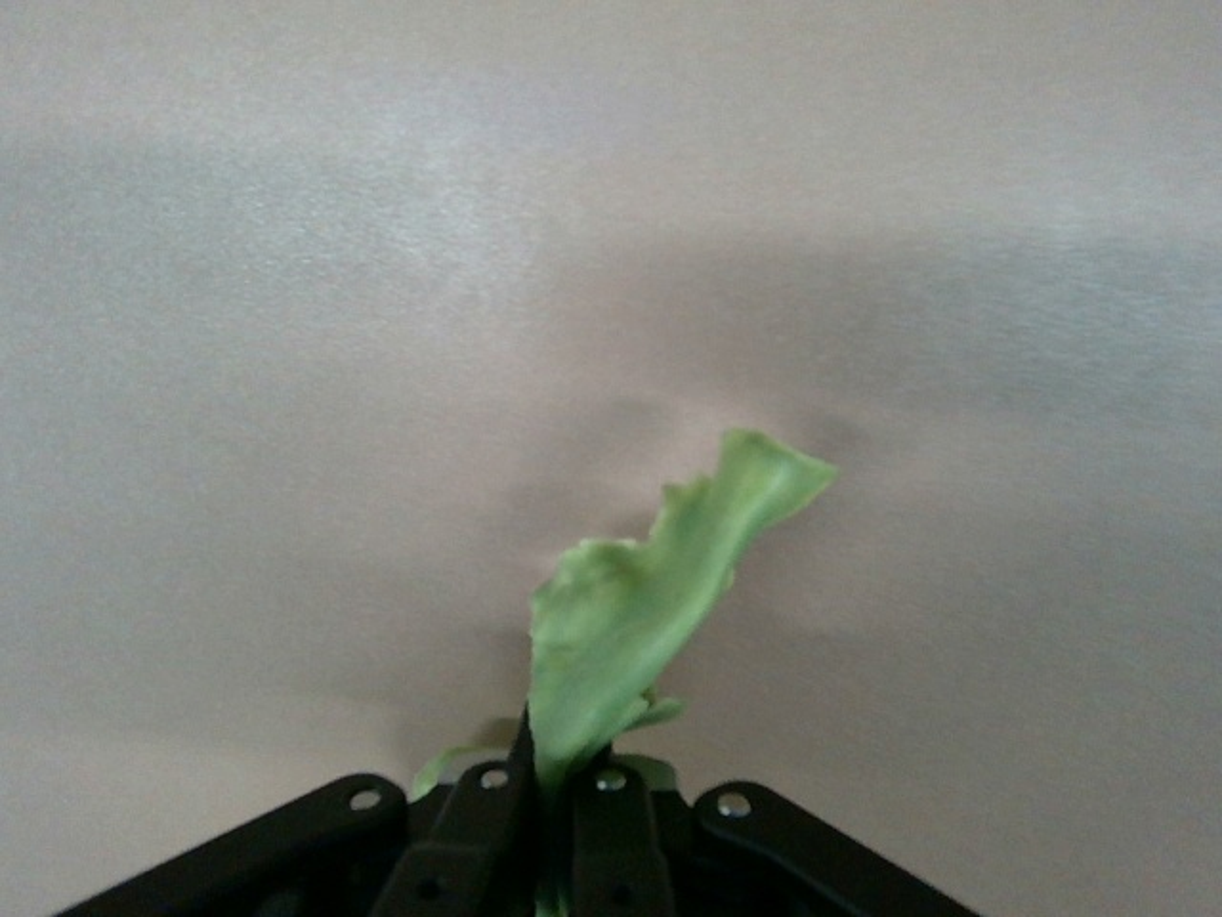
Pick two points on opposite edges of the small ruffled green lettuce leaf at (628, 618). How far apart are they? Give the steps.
Physical size ≈ 6.9 cm
Endpoints: (535, 758), (754, 432)
Size in the image = sqrt((754 - 535)^2 + (758 - 432)^2) = 393 px
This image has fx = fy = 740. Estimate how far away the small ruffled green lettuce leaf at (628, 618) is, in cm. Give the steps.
Depth = focal length * physical size / size in the image = 740 * 6.9 / 393 = 13.0 cm
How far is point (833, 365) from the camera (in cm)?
15.1
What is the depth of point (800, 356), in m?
0.15
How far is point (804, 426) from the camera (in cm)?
15.5
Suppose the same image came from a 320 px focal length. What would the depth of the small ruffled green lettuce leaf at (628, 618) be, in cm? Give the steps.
Depth = focal length * physical size / size in the image = 320 * 6.9 / 393 = 5.6 cm
